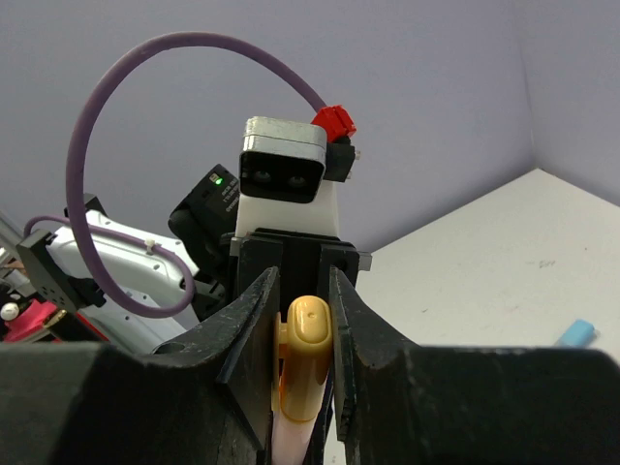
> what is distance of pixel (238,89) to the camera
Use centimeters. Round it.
67 cm.
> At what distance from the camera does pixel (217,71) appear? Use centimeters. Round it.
65 cm.
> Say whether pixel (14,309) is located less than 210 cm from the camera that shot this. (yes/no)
Yes.
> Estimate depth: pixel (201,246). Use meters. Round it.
0.28 m.
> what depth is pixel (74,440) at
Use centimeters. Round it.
3 cm.
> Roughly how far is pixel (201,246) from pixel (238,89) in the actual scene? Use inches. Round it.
18 in.
